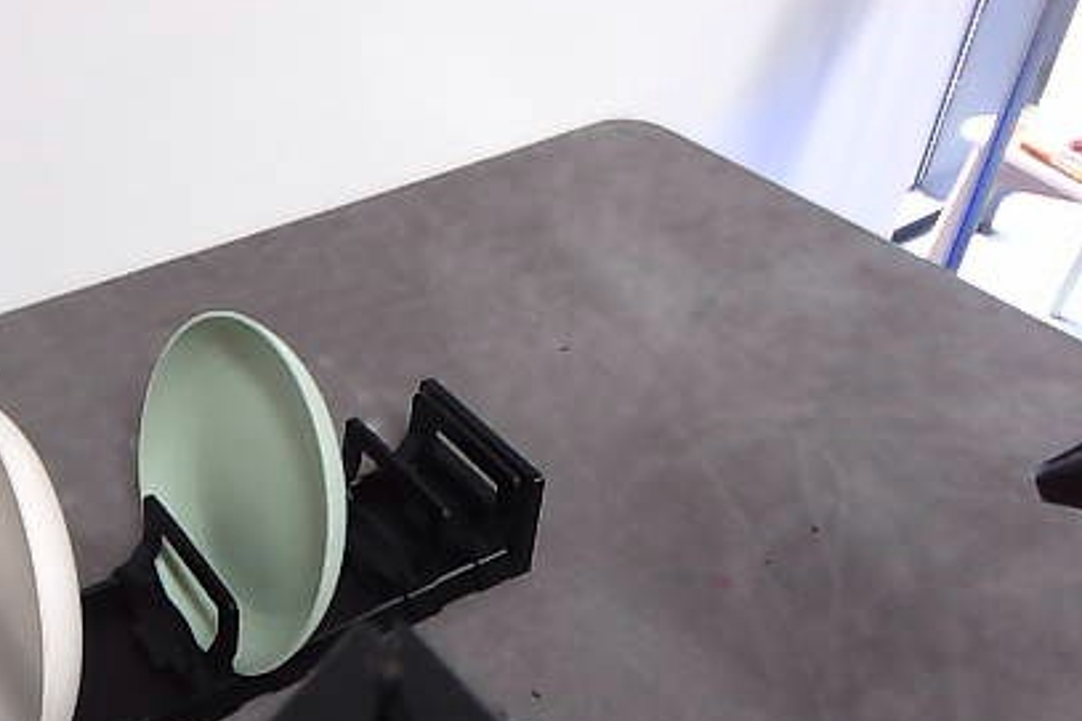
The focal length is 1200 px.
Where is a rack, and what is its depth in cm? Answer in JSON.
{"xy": [442, 504], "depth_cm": 71.3}
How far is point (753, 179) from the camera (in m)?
1.173
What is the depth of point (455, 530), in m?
0.750
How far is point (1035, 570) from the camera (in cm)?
77.9
